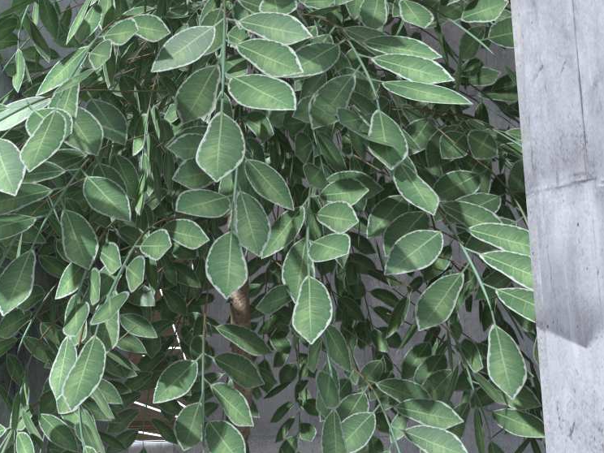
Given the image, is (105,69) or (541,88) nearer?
(541,88)

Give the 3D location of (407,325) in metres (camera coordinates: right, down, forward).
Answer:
(0.61, 0.57, 4.06)

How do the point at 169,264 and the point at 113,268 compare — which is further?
the point at 169,264

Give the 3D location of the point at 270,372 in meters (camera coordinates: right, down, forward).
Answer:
(-0.06, 0.27, 1.32)

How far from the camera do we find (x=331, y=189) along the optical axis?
0.69 metres

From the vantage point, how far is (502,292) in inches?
24.4

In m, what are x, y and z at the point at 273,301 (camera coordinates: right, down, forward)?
(-0.03, 0.07, 0.67)

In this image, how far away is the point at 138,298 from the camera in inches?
44.3

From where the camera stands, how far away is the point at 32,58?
1119mm

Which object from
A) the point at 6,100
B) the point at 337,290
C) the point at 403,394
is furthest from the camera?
the point at 337,290

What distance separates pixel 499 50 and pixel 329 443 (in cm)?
399

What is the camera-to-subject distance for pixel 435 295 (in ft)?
2.12

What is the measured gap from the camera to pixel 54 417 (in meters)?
0.80

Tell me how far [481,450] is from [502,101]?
1.92 feet

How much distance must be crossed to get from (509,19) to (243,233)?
0.33 m

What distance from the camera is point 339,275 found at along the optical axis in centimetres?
123

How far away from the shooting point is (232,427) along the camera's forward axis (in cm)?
63

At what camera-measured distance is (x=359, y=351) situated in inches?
162

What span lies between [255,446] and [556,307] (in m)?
3.88

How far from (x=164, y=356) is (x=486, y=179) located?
0.66 m

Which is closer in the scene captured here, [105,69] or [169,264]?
[105,69]

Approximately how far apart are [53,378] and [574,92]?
1.74ft

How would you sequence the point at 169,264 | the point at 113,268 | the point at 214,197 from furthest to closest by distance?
the point at 169,264 > the point at 113,268 > the point at 214,197
